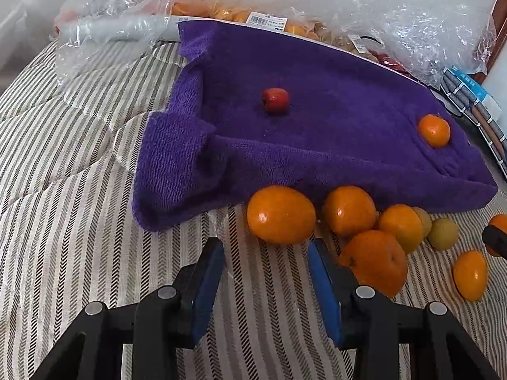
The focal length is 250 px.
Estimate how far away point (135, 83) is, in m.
0.197
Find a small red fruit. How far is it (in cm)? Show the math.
Location: (275, 98)
Edges: (262, 100), (289, 100)
Span in the image = 289 - 262 = 27 px
True span ~ 2.1 cm
Distance = focal length * true span / span in the image = 250 * 2.1 / 27 = 19.4 cm
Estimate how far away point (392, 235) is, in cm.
12.8
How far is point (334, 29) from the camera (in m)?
0.341
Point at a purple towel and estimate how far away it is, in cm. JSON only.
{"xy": [209, 152], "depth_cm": 11.8}
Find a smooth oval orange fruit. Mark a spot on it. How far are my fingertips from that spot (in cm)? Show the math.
Where the fingertips would meet: at (265, 246), depth ~ 13.1 cm
Smooth oval orange fruit: at (280, 213), depth ~ 12.2 cm
Forward = object depth - fingertip depth = 12.2 - 13.1 = -0.9 cm
Right of the fingertips ~ 0.7 cm
Down from the fingertips ~ -1.9 cm
Total distance = sqrt(forward**2 + right**2 + down**2) = sqrt((-0.9)**2 + 0.7**2 + (-1.9)**2) = 2.2 cm
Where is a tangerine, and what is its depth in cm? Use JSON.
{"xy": [348, 209], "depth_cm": 13.7}
